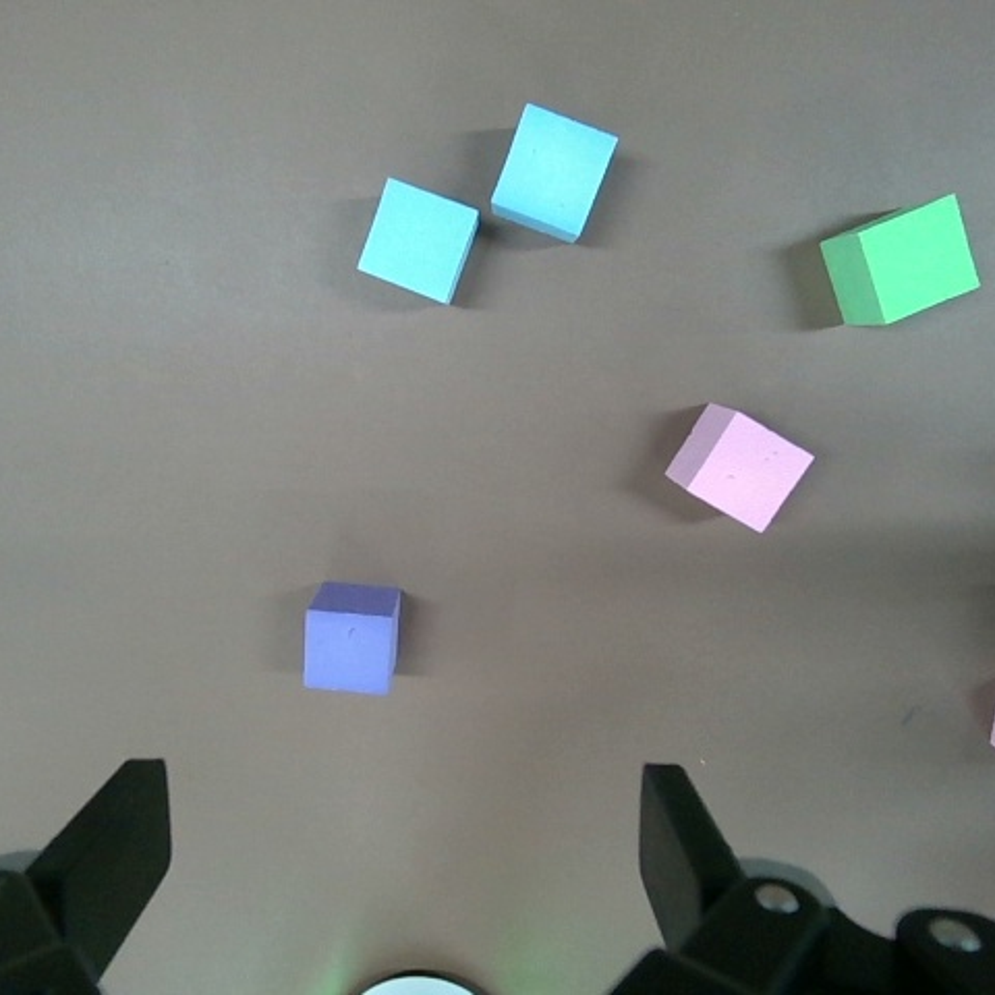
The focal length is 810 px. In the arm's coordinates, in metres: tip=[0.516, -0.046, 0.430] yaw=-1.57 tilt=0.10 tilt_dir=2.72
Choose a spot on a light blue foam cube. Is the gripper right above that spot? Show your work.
Light blue foam cube: at (353, 616)
Going straight down, the gripper lands at: (465, 483)
Offset right in the picture ≈ -0.077 m
Offset up in the picture ≈ -0.083 m
Picture right, in the arm's axes = (cos(yaw), sin(yaw)) = (cos(-1.57), sin(-1.57)) = (0.001, -1.000)
Picture up, in the arm's axes = (-sin(yaw), cos(yaw)) = (1.000, 0.001)
Move = offset right × picture right + offset up × picture up = -0.077 × (0.001, -1.000) + (-0.083) × (1.000, 0.001) = (-0.083, 0.077) m
Goal = tip + move = (0.516, -0.046) + (-0.083, 0.077) = (0.433, 0.031) m
Distance to move = √((-0.083)² + 0.077²) = 0.113 m
Lined up (within 0.02 m)? 0.113 ≥ 0.02, so no
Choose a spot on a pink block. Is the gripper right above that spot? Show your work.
Pink block: at (734, 465)
Going straight down, the gripper lands at: (465, 483)
Offset right in the picture ≈ 0.177 m
Offset up in the picture ≈ 0.021 m
Picture right, in the arm's axes = (cos(yaw), sin(yaw)) = (cos(-1.57), sin(-1.57)) = (0.001, -1.000)
Picture up, in the arm's axes = (-sin(yaw), cos(yaw)) = (1.000, 0.001)
Move = offset right × picture right + offset up × picture up = 0.177 × (0.001, -1.000) + 0.021 × (1.000, 0.001) = (0.021, -0.177) m
Goal = tip + move = (0.516, -0.046) + (0.021, -0.177) = (0.537, -0.223) m
Distance to move = √(0.021² + (-0.177)²) = 0.178 m
Lined up (within 0.02 m)? 0.178 ≥ 0.02, so no
